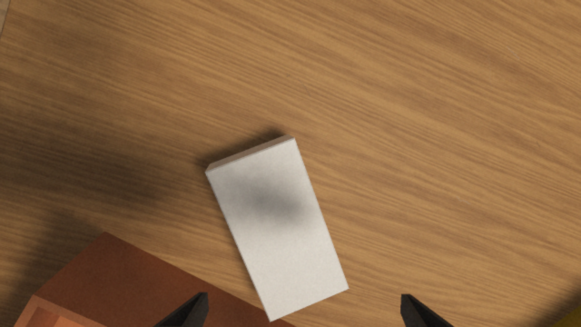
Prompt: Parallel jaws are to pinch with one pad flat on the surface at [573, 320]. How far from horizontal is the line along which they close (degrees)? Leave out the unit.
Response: 0

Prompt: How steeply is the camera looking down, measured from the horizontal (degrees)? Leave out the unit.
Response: 77

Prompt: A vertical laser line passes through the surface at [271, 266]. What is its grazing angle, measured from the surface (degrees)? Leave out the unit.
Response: 90

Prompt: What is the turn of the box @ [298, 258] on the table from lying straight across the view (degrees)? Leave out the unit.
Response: 70

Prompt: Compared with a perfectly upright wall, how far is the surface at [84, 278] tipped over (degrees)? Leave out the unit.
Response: 0

